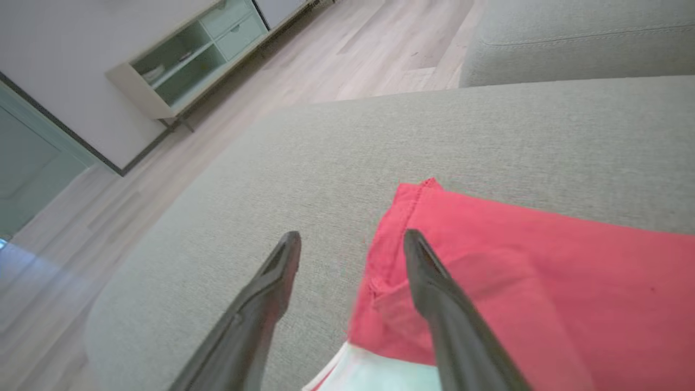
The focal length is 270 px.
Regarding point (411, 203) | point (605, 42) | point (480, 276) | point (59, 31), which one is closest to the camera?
point (480, 276)

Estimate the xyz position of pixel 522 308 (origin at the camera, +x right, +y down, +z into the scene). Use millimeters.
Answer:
(77, 41, 116)

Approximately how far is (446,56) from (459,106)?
1.049 metres

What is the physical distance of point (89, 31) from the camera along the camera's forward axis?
4.895 ft

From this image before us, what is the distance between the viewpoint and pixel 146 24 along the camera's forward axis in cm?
169.4

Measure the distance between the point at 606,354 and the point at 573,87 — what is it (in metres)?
0.262

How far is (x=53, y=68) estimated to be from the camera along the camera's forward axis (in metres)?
1.421

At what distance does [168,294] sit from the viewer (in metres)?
0.285

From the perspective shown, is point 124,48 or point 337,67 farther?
point 124,48

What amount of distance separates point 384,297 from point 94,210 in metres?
2.222

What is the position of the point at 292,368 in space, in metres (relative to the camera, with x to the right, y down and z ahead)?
(-0.037, 0.103, 0.180)

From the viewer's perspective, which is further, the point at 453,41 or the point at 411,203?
the point at 453,41

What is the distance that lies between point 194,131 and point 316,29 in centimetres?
132.2

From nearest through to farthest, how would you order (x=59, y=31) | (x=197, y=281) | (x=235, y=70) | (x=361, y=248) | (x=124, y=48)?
(x=361, y=248)
(x=197, y=281)
(x=59, y=31)
(x=124, y=48)
(x=235, y=70)

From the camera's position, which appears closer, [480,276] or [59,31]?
[480,276]

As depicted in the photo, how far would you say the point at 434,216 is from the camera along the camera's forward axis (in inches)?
6.25

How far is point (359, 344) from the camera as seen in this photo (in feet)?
0.484

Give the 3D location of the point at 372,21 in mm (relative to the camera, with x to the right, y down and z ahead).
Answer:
(167, -1316, 1773)

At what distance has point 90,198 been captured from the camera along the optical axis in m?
1.811

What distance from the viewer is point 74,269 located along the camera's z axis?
130.5 centimetres

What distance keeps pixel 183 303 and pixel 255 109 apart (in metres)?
1.559

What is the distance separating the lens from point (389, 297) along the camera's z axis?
0.470 feet
